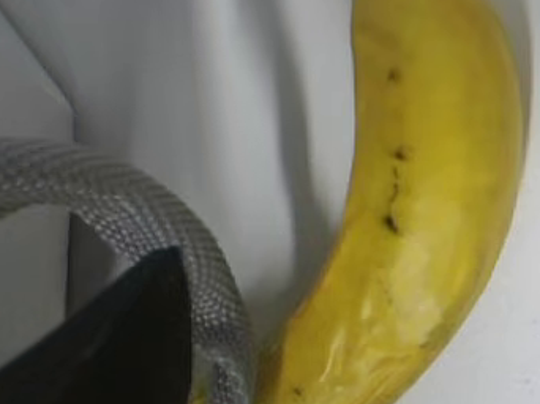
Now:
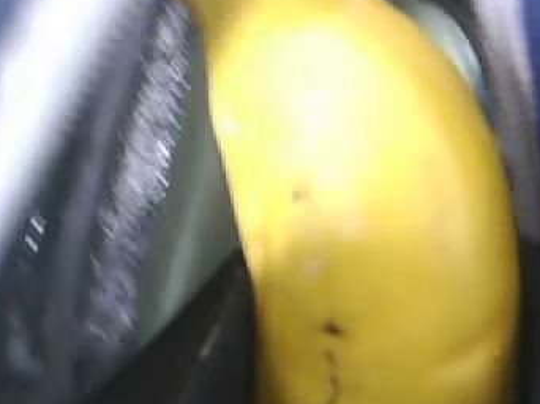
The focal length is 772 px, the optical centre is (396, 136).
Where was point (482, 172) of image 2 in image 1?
moved
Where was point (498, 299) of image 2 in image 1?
moved
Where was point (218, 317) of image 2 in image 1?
on the gripper
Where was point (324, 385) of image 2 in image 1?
moved
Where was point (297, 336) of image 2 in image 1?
moved
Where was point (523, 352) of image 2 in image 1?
on the gripper
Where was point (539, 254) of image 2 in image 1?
on the gripper
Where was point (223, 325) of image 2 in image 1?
on the gripper
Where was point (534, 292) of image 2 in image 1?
on the gripper
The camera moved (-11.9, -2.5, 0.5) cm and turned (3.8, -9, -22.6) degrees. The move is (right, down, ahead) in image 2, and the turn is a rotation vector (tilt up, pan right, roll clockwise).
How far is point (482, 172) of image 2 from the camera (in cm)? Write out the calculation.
In image 1: it moved, so can't triangulate
Depth ~ 9.3 cm
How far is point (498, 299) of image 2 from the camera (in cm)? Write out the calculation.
In image 1: it moved, so can't triangulate
Depth ~ 9.4 cm
